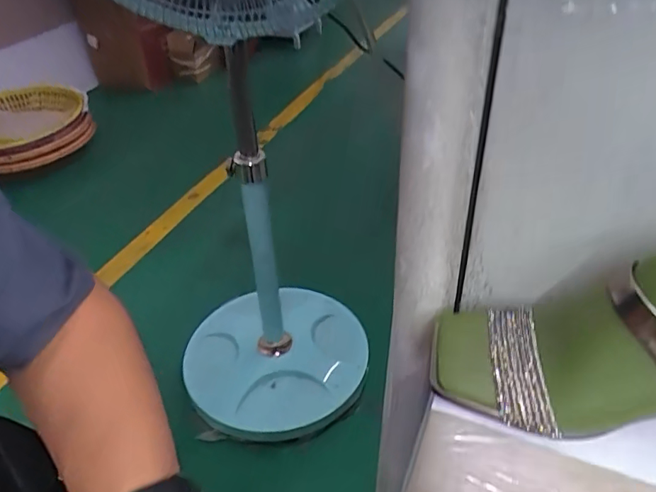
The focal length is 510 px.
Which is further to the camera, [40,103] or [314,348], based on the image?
[40,103]

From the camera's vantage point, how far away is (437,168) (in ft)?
1.06

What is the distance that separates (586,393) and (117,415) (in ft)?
0.94

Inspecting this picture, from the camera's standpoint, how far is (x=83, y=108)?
2.55 meters

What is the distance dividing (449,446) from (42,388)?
267 millimetres

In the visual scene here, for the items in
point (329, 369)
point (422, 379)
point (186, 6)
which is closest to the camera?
point (422, 379)

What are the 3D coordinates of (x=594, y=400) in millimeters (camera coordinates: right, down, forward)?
(161, 94, 310)

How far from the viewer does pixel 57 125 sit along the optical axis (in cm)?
241.6

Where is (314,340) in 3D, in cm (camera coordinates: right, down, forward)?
(-3.4, 24.5, 132.9)

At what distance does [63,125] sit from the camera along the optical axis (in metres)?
2.42

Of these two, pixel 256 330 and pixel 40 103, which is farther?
pixel 40 103

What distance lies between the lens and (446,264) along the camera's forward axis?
1.222 ft

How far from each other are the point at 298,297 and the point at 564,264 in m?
1.10

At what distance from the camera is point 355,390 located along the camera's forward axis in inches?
48.41

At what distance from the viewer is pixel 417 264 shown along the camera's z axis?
0.37m

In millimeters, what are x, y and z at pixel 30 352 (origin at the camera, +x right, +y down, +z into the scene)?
(-193, 69, 333)

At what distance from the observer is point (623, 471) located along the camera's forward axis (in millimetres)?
312

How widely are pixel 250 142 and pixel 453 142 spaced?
717 mm

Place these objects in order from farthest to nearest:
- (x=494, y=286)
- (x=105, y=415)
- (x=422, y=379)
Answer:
(x=422, y=379)
(x=494, y=286)
(x=105, y=415)

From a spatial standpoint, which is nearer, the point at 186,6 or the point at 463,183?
the point at 463,183

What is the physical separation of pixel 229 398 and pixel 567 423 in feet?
3.53

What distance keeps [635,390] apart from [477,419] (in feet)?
0.32

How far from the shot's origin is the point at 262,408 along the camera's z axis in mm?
1242
